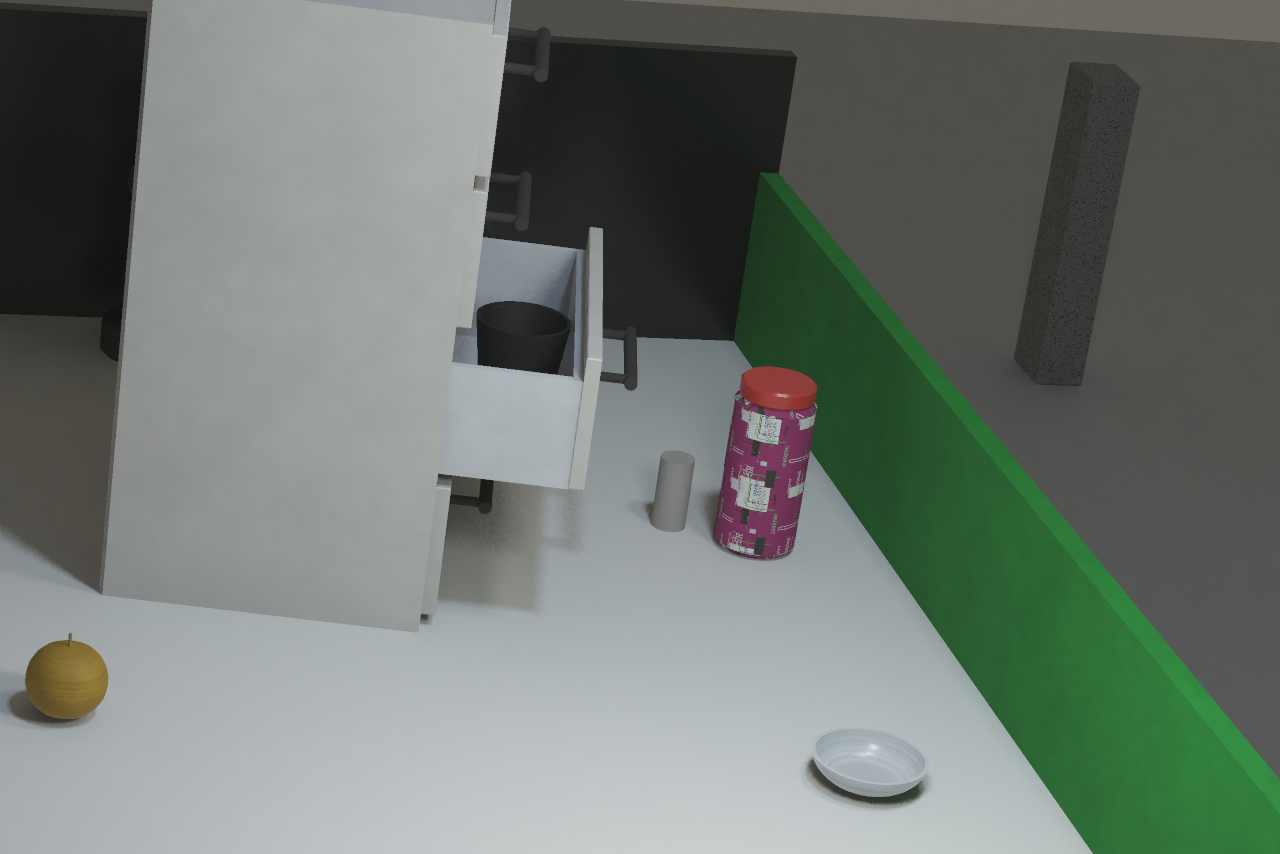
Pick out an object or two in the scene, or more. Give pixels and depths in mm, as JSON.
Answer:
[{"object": "cylinder", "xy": [672, 491], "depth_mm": 2984}]

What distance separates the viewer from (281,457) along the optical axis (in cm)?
269.3

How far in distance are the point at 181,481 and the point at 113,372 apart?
0.485 meters

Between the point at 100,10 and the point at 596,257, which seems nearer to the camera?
the point at 596,257

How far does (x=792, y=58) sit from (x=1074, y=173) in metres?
2.220

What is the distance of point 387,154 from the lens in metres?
2.599

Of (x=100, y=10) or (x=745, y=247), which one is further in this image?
(x=745, y=247)

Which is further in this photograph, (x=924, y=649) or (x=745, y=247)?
(x=745, y=247)

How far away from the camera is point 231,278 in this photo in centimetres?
263.6

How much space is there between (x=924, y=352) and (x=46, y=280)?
0.848 meters

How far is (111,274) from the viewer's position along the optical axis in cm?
326.5

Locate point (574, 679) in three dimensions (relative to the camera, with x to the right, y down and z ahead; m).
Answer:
(-0.051, 0.198, 2.712)

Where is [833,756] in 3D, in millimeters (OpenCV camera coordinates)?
(147, 250, 2633)

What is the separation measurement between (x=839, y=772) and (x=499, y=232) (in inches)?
35.38

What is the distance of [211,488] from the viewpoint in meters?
2.702

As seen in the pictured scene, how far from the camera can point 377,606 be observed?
2.742 metres

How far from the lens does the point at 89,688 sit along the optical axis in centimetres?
251.6

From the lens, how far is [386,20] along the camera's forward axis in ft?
8.398
